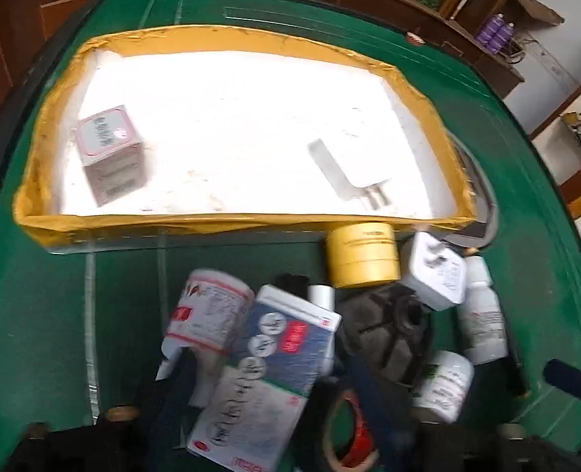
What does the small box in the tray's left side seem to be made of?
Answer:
It seems to be made of thin cardboard.
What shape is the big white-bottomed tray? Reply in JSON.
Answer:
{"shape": "rectangle with rounded corners"}
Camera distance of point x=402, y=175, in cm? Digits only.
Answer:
24.6
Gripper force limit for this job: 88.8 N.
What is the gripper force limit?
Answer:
88.8 N
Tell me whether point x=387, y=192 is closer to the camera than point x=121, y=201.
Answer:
no
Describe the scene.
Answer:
A white tray with a yellow rim sits on a green surface, holding a small carton and a white item. In front of it is a cluster of assorted items, including a grey box with a red patch, a yellow roll and several small cylindrical containers. Dark, blurry shapes line the bottom edge of the view.
